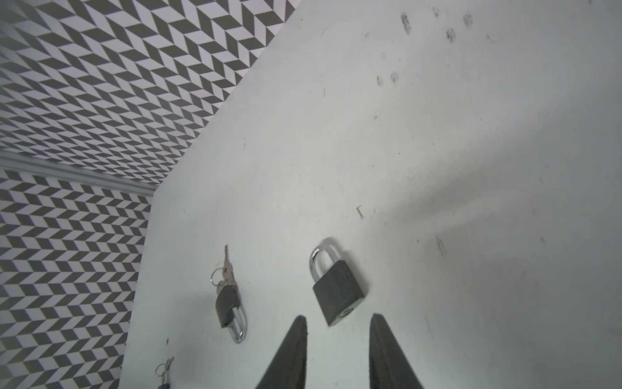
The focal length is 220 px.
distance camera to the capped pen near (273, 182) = Not in frame.
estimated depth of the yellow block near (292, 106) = Yellow block not visible.
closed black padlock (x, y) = (337, 292)
